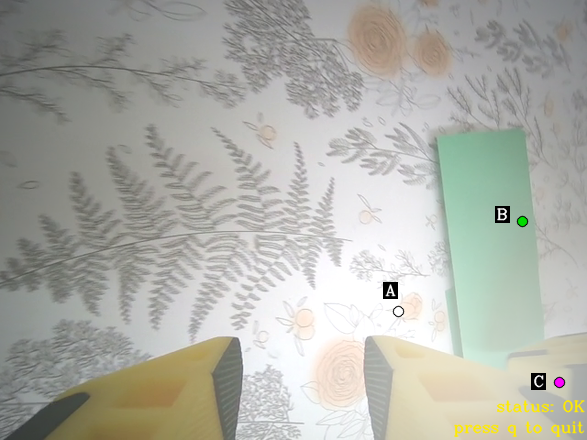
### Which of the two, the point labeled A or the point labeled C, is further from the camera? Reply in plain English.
The point labeled A is further away.

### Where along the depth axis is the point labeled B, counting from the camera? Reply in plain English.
About 9.5 in.

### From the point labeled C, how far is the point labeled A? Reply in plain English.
I get 3.3 in.

